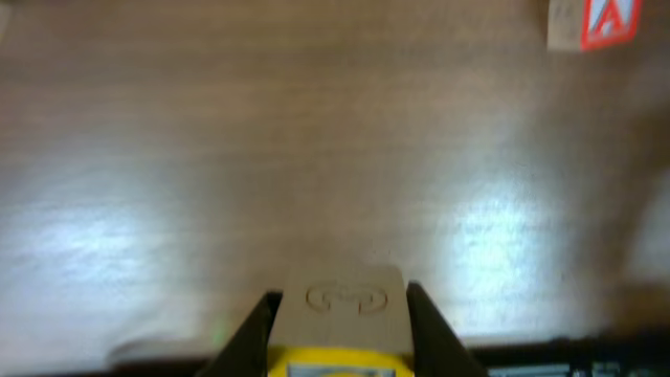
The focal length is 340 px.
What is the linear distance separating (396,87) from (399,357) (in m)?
0.190

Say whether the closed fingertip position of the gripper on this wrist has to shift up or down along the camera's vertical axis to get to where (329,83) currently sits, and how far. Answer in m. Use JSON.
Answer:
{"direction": "up", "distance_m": 0.104}

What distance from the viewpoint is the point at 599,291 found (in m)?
0.310

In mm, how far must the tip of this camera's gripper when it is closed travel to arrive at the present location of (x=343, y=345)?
23

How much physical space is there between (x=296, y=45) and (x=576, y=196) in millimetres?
243

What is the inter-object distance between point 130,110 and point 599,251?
38.9cm

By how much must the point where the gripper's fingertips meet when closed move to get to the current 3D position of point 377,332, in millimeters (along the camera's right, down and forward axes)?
(10, -2, -19)

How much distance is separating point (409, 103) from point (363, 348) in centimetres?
19.2

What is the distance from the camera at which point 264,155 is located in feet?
0.805

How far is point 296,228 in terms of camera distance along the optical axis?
0.272 meters

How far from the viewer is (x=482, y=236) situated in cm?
28.0

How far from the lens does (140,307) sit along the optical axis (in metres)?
0.300

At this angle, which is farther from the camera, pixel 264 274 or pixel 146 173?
pixel 264 274

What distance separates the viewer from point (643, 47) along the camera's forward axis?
0.734 ft

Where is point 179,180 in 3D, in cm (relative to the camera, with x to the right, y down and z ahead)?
(-11.6, -0.6, 25.1)

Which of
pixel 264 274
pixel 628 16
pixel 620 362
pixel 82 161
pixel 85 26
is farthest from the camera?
pixel 620 362

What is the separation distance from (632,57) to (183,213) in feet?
1.105

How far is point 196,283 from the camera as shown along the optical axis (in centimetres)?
29.0

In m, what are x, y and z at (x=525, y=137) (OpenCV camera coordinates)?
(0.138, -0.038, 0.247)

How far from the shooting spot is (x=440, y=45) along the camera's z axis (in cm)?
21.9

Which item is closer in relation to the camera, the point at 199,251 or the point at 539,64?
the point at 539,64

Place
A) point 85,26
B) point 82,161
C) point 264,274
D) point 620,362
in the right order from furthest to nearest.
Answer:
1. point 620,362
2. point 264,274
3. point 82,161
4. point 85,26

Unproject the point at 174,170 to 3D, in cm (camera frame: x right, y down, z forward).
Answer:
(-11.8, -1.4, 24.8)

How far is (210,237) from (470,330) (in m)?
0.255

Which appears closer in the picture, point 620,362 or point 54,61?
point 54,61

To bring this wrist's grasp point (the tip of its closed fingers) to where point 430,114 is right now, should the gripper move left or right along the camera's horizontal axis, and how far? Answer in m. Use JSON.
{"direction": "right", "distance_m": 0.067}

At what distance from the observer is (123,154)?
0.793 feet
